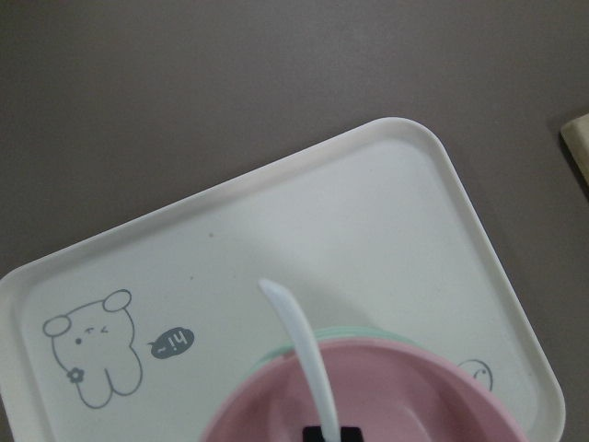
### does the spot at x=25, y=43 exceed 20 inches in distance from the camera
no

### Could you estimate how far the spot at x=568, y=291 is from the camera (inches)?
Looks like 10 inches.

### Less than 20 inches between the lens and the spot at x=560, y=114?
yes

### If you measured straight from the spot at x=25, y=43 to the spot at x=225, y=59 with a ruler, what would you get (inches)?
Roughly 6 inches in a straight line.

